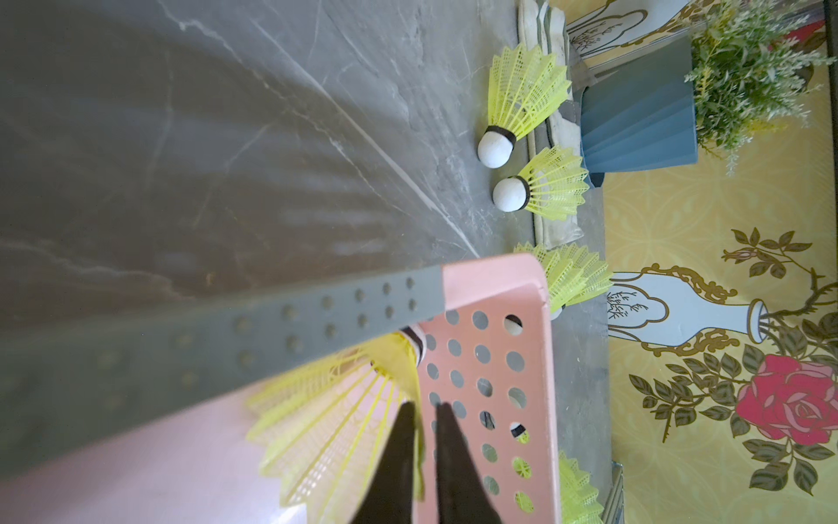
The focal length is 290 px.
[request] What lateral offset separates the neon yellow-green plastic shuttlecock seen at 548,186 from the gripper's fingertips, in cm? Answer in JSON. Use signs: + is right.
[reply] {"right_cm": 10.8}
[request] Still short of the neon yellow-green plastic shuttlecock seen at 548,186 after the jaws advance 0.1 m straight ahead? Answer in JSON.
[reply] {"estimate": true}
